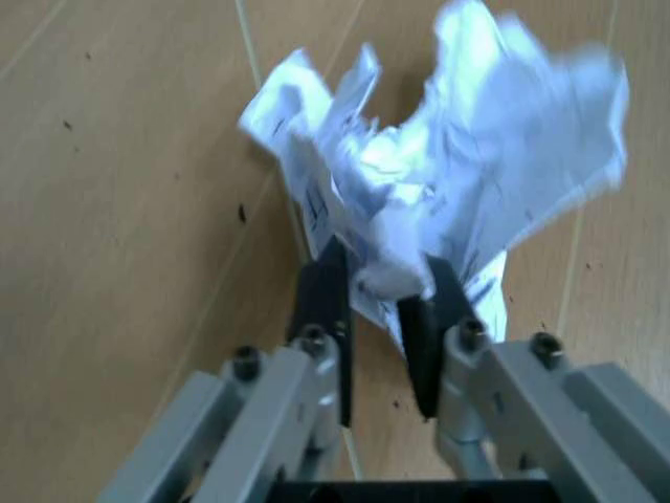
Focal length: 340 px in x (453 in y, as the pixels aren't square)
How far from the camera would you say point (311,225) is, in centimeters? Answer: 14 centimeters
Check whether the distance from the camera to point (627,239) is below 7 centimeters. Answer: no
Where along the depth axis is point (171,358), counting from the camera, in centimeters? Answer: 14 centimeters
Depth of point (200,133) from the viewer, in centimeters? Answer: 17 centimeters
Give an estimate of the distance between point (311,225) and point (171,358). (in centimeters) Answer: 7 centimeters
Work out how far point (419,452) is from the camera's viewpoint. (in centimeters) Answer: 13 centimeters
